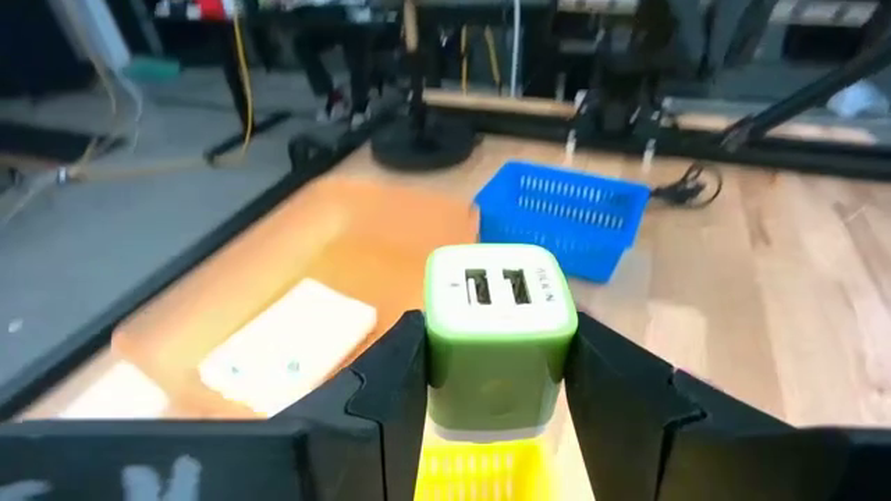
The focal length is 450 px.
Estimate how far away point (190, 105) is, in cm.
362.3
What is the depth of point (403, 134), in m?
0.65
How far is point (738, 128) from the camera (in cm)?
58.0
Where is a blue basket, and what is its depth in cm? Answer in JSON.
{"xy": [567, 210], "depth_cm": 49.9}
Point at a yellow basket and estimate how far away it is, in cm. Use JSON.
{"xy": [468, 472], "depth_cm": 25.8}
